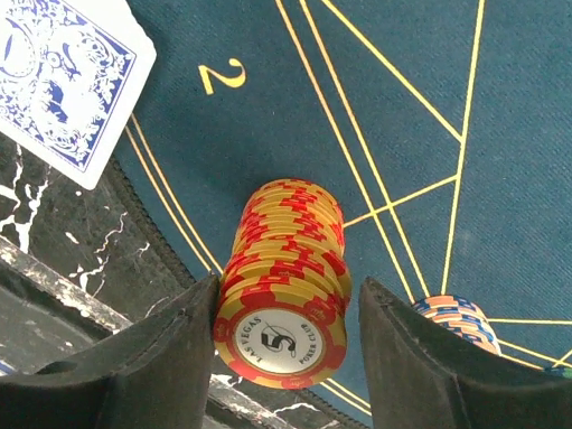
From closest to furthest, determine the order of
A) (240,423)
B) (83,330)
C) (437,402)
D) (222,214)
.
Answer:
1. (437,402)
2. (222,214)
3. (83,330)
4. (240,423)

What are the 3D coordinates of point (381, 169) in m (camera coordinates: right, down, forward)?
(0.037, -0.017, 0.169)

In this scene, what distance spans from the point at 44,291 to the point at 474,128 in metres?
0.238

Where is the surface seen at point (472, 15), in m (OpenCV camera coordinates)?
(0.060, -0.063, 0.140)

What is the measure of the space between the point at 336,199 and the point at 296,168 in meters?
0.021

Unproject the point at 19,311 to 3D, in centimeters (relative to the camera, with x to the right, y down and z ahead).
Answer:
(-15.3, 5.6, 25.0)

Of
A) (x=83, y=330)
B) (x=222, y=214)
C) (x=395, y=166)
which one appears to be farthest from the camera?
(x=83, y=330)

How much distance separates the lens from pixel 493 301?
19.1 cm

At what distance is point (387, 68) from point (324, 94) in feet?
0.077

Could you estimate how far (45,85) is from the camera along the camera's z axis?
0.149 metres

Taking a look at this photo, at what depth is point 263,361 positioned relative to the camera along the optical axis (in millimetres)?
131

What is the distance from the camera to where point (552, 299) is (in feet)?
0.613

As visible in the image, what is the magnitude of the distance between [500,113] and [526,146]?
1.6cm

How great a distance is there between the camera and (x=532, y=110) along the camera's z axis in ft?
0.495

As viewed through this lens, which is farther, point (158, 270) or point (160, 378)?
point (158, 270)

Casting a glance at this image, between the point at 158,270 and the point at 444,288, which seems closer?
the point at 444,288

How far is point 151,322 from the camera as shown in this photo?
0.100 metres

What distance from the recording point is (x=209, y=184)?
18.2 centimetres

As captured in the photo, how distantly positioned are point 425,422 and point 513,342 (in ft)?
0.523

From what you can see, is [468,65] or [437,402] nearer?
[437,402]

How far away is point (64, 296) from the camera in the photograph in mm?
247

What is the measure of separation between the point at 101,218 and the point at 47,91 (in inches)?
2.73

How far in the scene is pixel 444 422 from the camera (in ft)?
0.195
